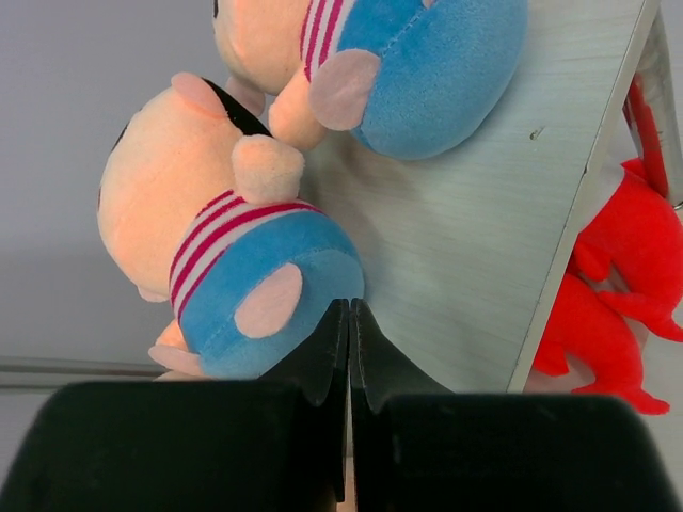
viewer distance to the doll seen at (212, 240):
169 mm
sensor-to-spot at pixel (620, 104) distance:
158 mm
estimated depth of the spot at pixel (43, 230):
392 mm
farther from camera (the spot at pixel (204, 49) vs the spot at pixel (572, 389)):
The spot at pixel (204, 49)
